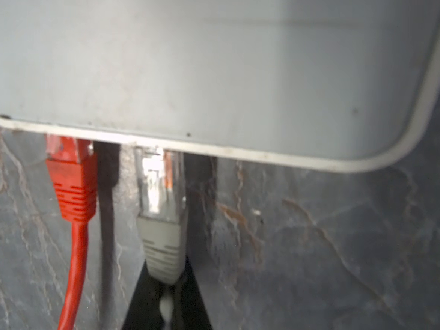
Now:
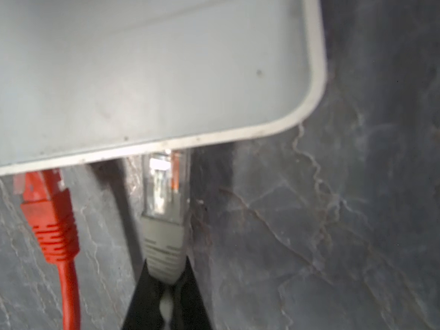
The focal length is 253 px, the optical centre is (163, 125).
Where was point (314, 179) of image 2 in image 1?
[405, 200]
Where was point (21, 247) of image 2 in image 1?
[32, 240]
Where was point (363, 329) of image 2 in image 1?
out of view
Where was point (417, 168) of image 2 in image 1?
out of view
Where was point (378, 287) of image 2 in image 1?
out of view
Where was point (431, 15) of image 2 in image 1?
out of view
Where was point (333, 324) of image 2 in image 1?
out of view
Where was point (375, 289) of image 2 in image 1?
out of view
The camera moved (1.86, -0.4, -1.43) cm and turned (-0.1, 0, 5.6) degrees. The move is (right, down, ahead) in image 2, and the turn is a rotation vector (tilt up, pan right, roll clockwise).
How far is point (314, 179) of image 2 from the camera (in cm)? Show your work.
In image 1: (405, 200)
Lens distortion: small
Corrected for the turn = (405, 200) rotated by (0.1, 0, -5.6) degrees = (411, 176)
Parallax in x = 411 - 314 = 97 px
Pixels from centre = 411 - 163 = 248 px
Depth = (focal length · move right - pixels from centre · move ahead) / parallax = (253 · 1.86 - 248 · (-1.43)) / 97 = (470.58 - (-354.64)) / 97 = 825.22 / 97 = 8.5 cm
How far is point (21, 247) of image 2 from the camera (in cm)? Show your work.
In image 1: (32, 240)
Lens distortion: small, but non-square pixels can throw off triangulation
Estimated depth ≈ 12.9 cm
